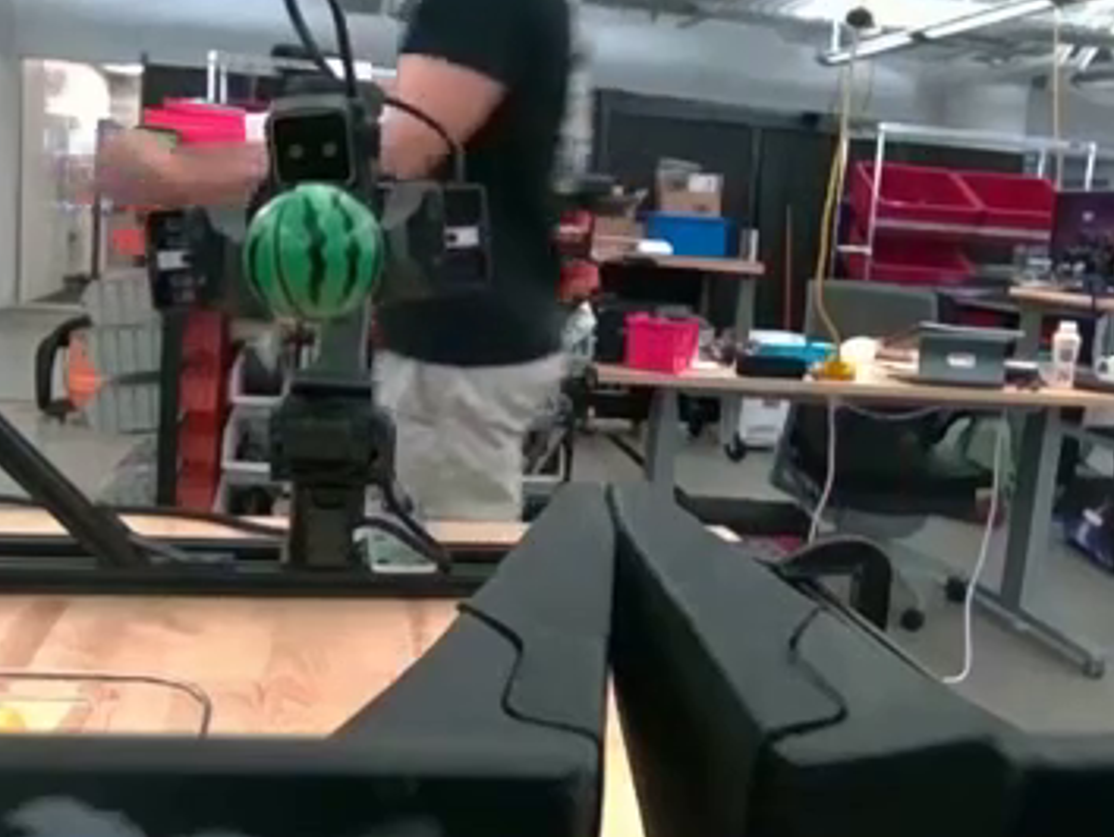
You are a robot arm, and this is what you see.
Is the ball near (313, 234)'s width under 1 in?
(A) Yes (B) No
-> B
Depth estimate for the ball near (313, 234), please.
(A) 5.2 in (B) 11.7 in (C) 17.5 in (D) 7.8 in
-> C
